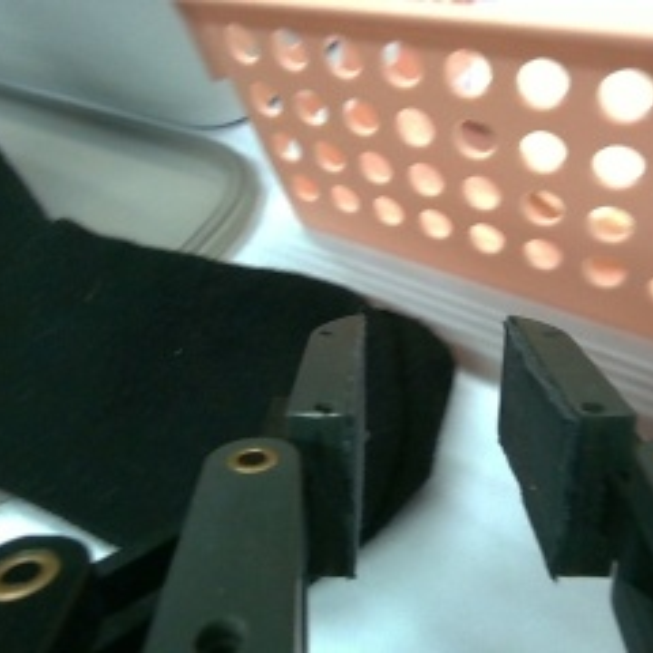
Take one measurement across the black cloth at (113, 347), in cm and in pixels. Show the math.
Physical size ≈ 8.5 cm
Opposite edges: (47, 506), (155, 250)
Apparent size = √((155 − 47)² + (506 − 250)²) = 278 px
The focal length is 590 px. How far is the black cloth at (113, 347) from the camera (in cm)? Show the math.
Distance = focal length × physical size / apparent size = 590 × 8.5 / 278 = 18.0 cm
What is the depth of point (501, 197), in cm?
13.4
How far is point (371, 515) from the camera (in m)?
0.132
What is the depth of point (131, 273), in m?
0.193
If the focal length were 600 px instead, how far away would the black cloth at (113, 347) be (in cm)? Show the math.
Distance = focal length × physical size / apparent size = 600 × 8.5 / 278 = 18.3 cm
